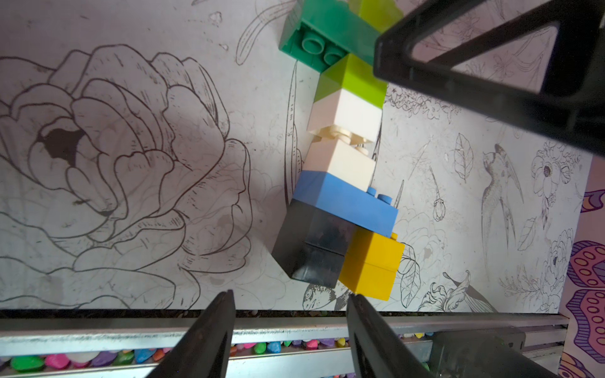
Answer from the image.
What would it take, sideways and vertically, for the arm to point at the lime brick at pixel (349, 75)?
(A) right 0.03 meters, then up 0.09 meters (B) right 0.03 meters, then down 0.09 meters (C) left 0.03 meters, then up 0.09 meters (D) left 0.03 meters, then down 0.09 meters
(A) right 0.03 meters, then up 0.09 meters
how far in front of the tool tip is the lime brick at pixel (349, 75), along the approach
(A) 0.07 meters (B) 0.04 meters
(A) 0.07 meters
